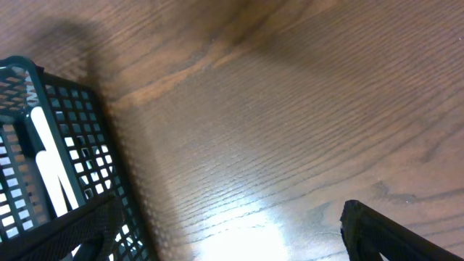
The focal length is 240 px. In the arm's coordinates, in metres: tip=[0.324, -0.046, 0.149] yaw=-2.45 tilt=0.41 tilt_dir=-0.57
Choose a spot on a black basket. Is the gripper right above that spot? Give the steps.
Black basket: at (81, 108)
Spot straight below the gripper: (250, 157)
Offset right in the image ≈ -0.170 m
Offset up in the image ≈ 0.050 m
Image right, in the arm's axes = (cos(yaw), sin(yaw)) = (cos(-2.45), sin(-2.45)) = (-0.770, -0.638)
Image up, in the arm's axes = (-sin(yaw), cos(yaw)) = (0.638, -0.770)
Move = offset right × image right + offset up × image up = -0.170 × (-0.770, -0.638) + 0.050 × (0.638, -0.770) = (0.163, 0.070) m
Goal = tip + move = (0.324, -0.046) + (0.163, 0.070) = (0.487, 0.024) m
Distance to move = √(0.163² + 0.070²) = 0.177 m
Lined up (within 0.02 m)? 0.177 ≥ 0.02, so no
